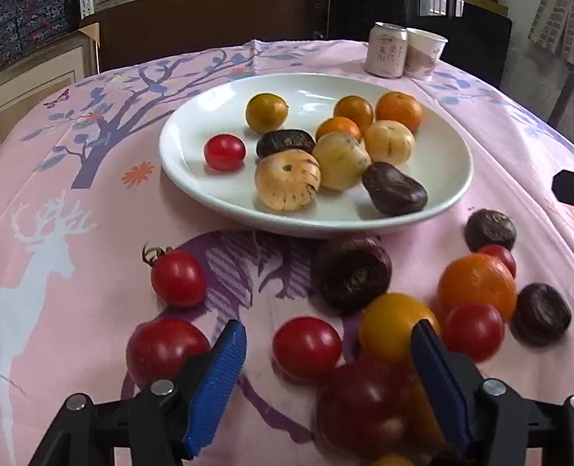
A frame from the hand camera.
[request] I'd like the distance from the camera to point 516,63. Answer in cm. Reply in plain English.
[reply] Along the camera's viewing axis, point 516,63 is 114.4 centimetres out.
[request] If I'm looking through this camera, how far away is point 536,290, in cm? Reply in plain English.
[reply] The depth of point 536,290 is 14.5 centimetres.
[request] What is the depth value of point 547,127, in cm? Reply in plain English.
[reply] From the lens, point 547,127 is about 35.7 centimetres away.
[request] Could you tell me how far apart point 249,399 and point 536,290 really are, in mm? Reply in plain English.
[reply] A string stretched from point 249,399 to point 536,290 would measure 176 millimetres.
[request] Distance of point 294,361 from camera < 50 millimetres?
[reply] nope
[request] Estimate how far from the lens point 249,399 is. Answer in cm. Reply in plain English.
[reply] In this image, the depth of point 249,399 is roughly 13.1 centimetres.
